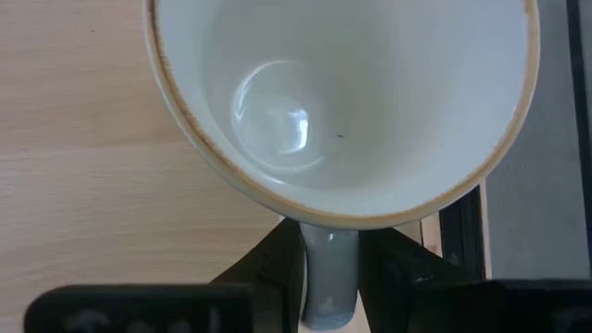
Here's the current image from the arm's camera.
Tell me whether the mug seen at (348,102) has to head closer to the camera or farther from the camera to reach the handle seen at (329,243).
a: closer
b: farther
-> a
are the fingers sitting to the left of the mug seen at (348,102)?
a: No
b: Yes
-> b
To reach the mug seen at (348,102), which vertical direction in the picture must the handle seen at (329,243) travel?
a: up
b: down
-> a
